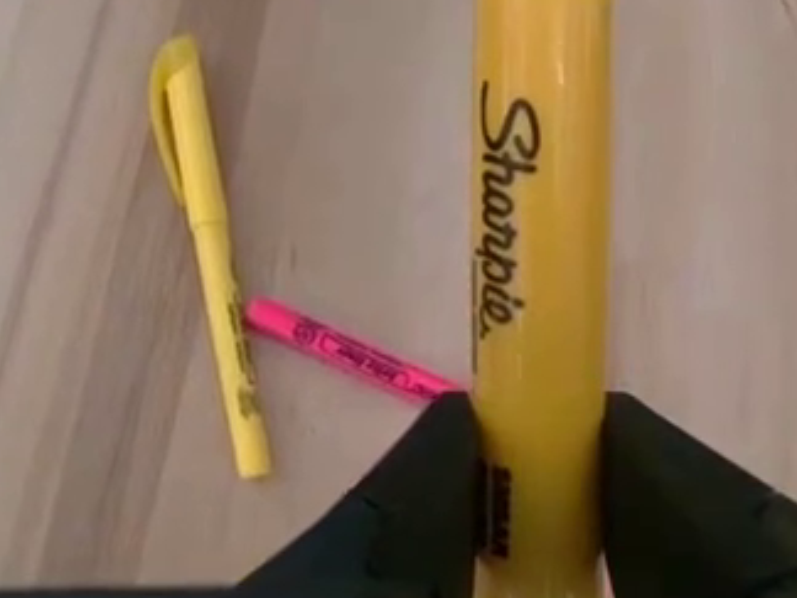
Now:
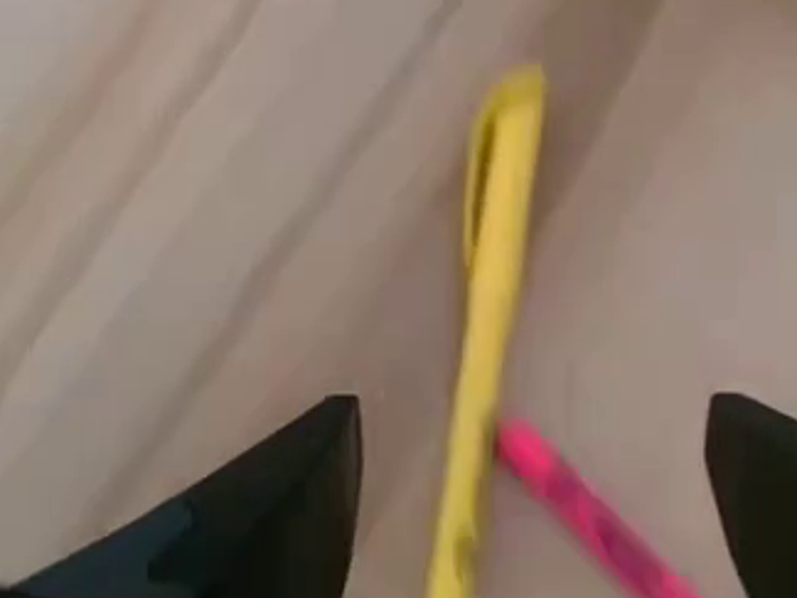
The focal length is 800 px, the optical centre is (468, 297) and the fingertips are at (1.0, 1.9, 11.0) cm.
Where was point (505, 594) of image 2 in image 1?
[282, 412]
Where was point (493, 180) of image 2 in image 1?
[179, 135]
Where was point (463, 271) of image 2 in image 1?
[180, 210]
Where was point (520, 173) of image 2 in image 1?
[198, 123]
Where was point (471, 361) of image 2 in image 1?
[207, 274]
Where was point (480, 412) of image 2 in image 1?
[226, 305]
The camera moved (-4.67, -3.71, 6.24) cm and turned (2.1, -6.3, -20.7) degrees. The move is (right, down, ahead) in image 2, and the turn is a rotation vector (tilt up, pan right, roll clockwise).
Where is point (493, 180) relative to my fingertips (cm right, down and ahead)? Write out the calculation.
In image 1: (179, 135)
Lens distortion: small
With the camera's turn undone = (179, 135) rotated by (-2.1, 6.3, 20.7) degrees = (342, 96)
Disparity in x = 342 - 493 = -151 px
Pixels from centre = 342 - 468 = -126 px
Depth = (focal length * move right - pixels from centre * move ahead) / disparity = (800 * (-4.67) - (-126) * 6.24) / (-151) = (-3736 - (-786.24)) / (-151) = -2949.76 / (-151) = 19.5 cm
Right of the camera = (x - centre x) * depth / focal length = (493 - 468) * 19.5 / 800 = 0.6 cm
Down from the camera = (y - centre y) * depth / focal length = (180 - 297) * 19.5 / 800 = -2.9 cm
Offset = (right, down, depth) - fingertips = (0.6, -2.9, 19.5) - (1.0, 1.9, 11.0) = (-0.4, -4.8, 8.5) cm
Between the fingers? no
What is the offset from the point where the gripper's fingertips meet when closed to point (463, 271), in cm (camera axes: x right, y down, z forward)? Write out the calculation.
In image 1: (180, 210)
Lens distortion: small
With the camera's turn undone = (180, 210) rotated by (-2.1, 6.3, 20.7) degrees = (317, 164)
Disparity in x = 317 - 463 = -146 px
Pixels from centre = 317 - 468 = -151 px
Depth = (focal length * move right - pixels from centre * move ahead) / disparity = (800 * (-4.67) - (-151) * 6.24) / (-146) = (-3736 - (-942.24)) / (-146) = -2793.76 / (-146) = 19.1 cm
Right of the camera = (x - centre x) * depth / focal length = (463 - 468) * 19.1 / 800 = -0.1 cm
Down from the camera = (y - centre y) * depth / focal length = (271 - 297) * 19.1 / 800 = -0.6 cm
Offset = (right, down, depth) - fingertips = (-0.1, -0.6, 19.1) - (1.0, 1.9, 11.0) = (-1.1, -2.5, 8.1) cm
Between the fingers? no
